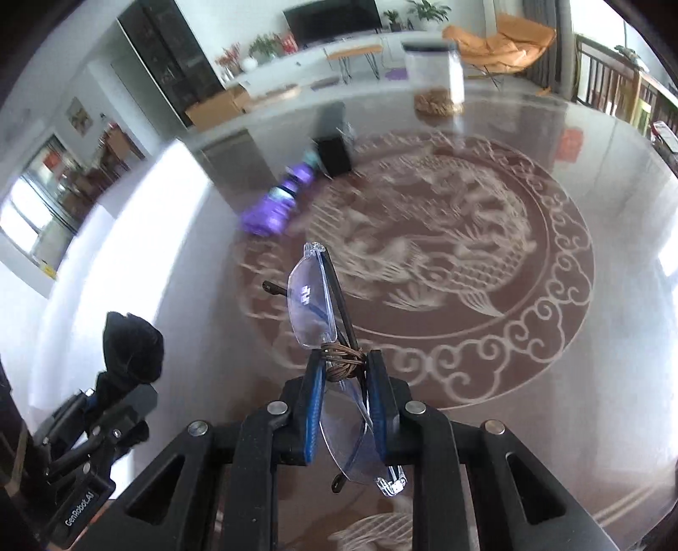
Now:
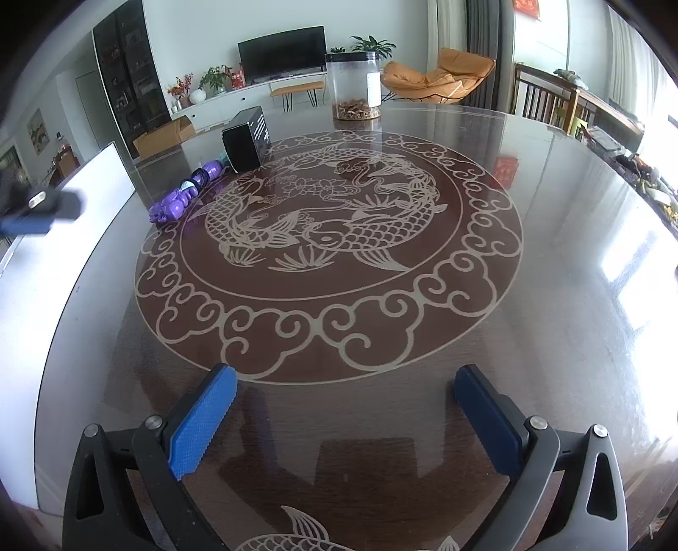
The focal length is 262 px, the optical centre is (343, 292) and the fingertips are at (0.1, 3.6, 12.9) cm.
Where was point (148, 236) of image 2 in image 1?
[243, 246]
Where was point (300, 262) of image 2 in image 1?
[412, 299]
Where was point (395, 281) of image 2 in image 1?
[491, 326]
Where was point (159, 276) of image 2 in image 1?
[268, 297]
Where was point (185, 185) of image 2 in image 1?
[277, 192]
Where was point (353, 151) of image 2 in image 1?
[445, 161]
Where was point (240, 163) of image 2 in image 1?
[333, 170]
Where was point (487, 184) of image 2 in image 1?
[570, 215]
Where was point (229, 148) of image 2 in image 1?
[320, 155]
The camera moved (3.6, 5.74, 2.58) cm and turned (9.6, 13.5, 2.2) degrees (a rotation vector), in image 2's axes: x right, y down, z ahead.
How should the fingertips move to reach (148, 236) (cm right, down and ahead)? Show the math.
Same point in image 1: (243, 246)
Lens distortion: too large to triangulate
Depth ≈ 22.1 cm
Right of the camera ≈ -21.2 cm
Down from the camera ≈ -6.0 cm
From the fingertips = (right, down, depth) − fingertips = (-21.2, -6.0, 22.1) − (0.1, 3.6, 12.9) = (-21.3, -9.6, 9.2) cm
Would closing now pinch that exact spot? no
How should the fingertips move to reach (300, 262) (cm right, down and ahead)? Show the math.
Same point in image 1: (412, 299)
Lens distortion: small
Corrected for the turn = (412, 299) rotated by (-9.6, -13.5, -2.2) degrees = (350, 341)
Shift in y = 341 − 262 = 79 px
Pixels from centre = 341 − 292 = 49 px
Depth = (focal length × move down − pixels from centre × move ahead) / shift = (262 × 5.74 − 49 × 2.58) / 79 = (1503.88 − 126.42) / 79 = 1377.46 / 79 = 17.4 cm
Right of the camera = (x − centre x) × depth / focal length = (300 − 343) × 17.4 / 262 = -2.9 cm
Down from the camera = (y − centre y) × depth / focal length = (262 − 292) × 17.4 / 262 = -2.0 cm
From the fingertips = (right, down, depth) − fingertips = (-2.9, -2.0, 17.4) − (0.1, 3.6, 12.9) = (-3.0, -5.6, 4.5) cm
Would closing now pinch that exact spot? no
